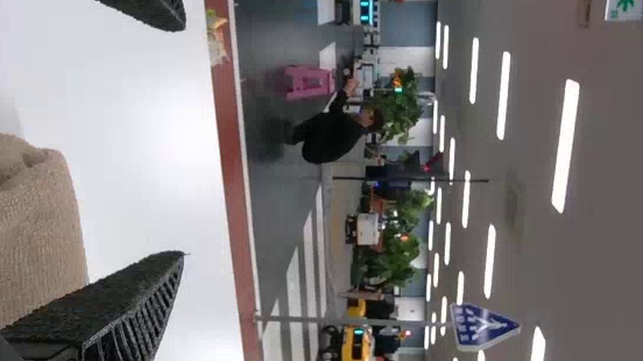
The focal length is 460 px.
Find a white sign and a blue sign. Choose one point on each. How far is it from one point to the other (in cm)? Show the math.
White sign: at (627, 4), depth: about 288.3 cm
Blue sign: at (479, 327), depth: about 339.9 cm
Gap across the image: about 241.0 cm
Depth gap = 339.9 - 288.3 = 51.6 cm
Total distance = sqrt(gap across the image^2 + depth gap^2) = sqrt(241.0^2 + 51.6^2) = 246.5 cm
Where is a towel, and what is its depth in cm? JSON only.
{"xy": [40, 266], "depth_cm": 23.9}
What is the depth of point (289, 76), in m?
4.778
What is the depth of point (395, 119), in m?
9.552
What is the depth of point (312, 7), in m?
6.157
